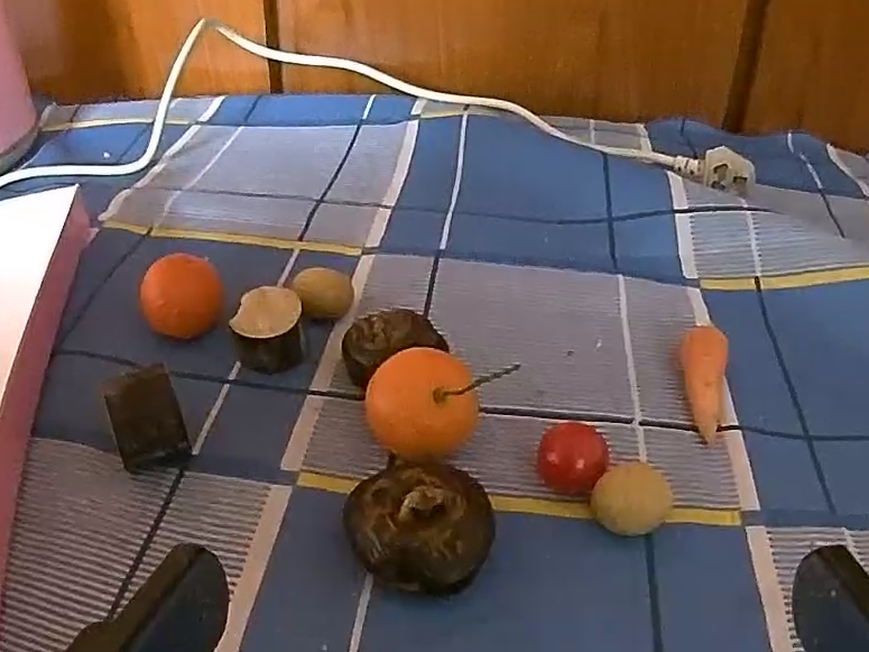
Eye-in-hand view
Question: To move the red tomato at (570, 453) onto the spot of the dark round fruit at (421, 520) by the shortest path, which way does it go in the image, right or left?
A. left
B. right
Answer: A. left

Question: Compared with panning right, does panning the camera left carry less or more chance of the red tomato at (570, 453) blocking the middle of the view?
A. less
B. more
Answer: A. less

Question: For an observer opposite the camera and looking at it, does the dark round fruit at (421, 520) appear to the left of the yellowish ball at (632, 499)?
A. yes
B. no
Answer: B. no

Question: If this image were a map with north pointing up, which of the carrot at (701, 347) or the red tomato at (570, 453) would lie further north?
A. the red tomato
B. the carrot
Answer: B. the carrot

